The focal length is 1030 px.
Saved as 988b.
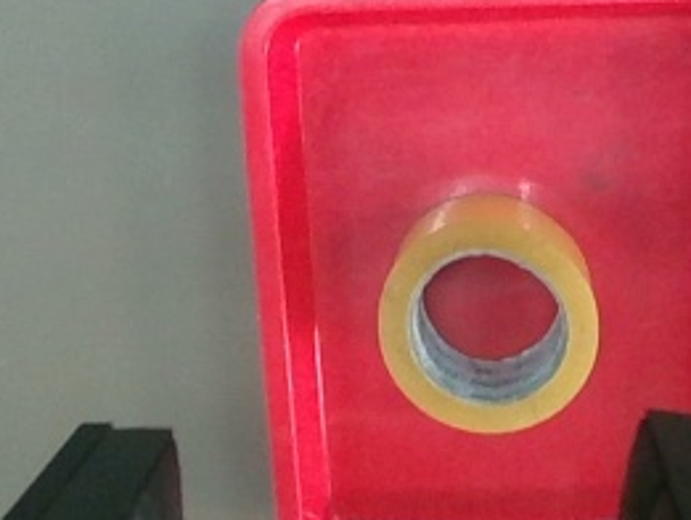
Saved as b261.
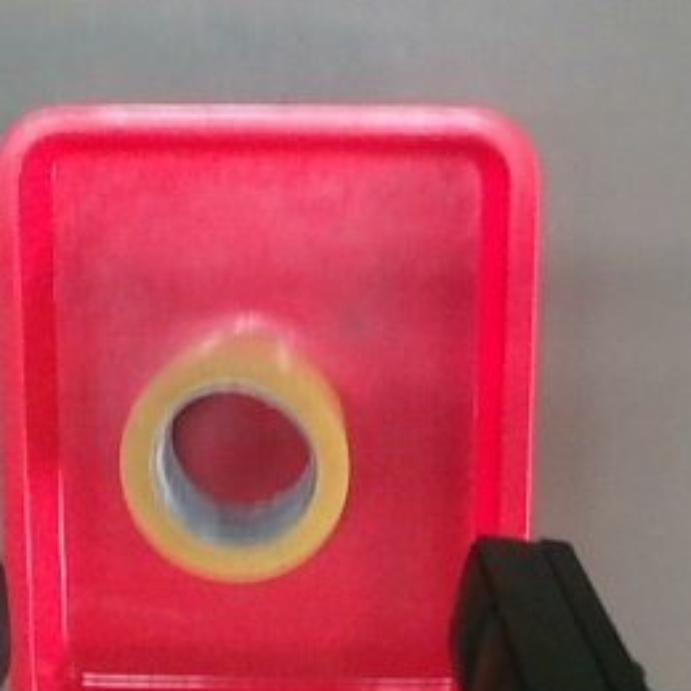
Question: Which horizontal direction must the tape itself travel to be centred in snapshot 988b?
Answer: left

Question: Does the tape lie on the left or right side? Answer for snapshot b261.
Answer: left

